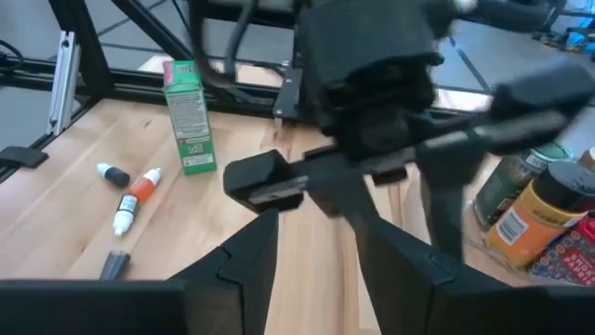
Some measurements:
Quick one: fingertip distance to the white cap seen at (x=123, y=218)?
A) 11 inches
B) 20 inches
A) 11 inches
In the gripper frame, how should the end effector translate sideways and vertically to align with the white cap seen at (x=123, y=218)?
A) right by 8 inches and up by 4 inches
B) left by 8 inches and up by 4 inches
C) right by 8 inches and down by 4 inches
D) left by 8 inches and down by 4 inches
D) left by 8 inches and down by 4 inches
